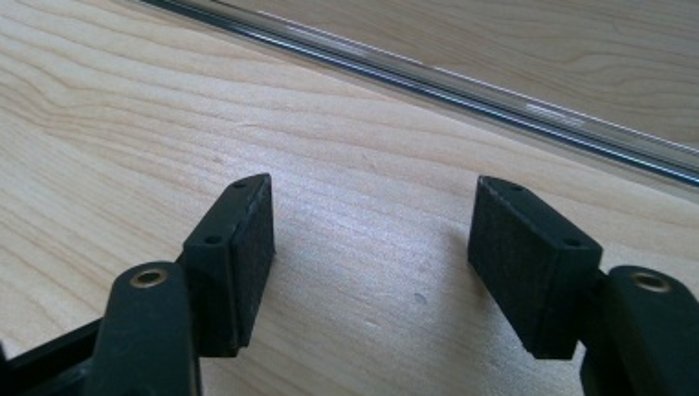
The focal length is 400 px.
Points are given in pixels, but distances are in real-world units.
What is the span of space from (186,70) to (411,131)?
0.266 feet

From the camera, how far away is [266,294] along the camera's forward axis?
101 millimetres

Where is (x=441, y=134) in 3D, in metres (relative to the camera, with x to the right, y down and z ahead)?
(0.029, -0.020, 0.126)

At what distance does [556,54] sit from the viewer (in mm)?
143

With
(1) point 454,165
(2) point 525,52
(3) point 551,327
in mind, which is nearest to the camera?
(3) point 551,327

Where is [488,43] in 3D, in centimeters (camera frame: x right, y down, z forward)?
(5.1, -5.7, 14.5)

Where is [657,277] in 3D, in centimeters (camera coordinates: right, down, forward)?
(4.9, 1.3, 6.4)

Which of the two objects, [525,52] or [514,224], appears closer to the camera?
[514,224]

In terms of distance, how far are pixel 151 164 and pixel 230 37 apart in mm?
58

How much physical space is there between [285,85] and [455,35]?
6.6cm

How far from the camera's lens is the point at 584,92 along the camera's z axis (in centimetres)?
13.4

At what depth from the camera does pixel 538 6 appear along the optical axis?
156mm

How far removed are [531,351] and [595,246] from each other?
0.85 inches

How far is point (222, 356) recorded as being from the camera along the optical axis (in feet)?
0.224

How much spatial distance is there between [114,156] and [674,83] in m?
0.185

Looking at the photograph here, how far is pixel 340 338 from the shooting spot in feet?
0.316

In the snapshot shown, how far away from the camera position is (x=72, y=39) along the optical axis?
0.474ft

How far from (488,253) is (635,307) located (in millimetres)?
30

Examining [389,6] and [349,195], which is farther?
[389,6]

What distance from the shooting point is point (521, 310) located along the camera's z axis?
74 mm

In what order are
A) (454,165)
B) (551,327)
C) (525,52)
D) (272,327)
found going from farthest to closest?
(525,52) > (454,165) > (272,327) > (551,327)

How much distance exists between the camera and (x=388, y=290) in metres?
0.102
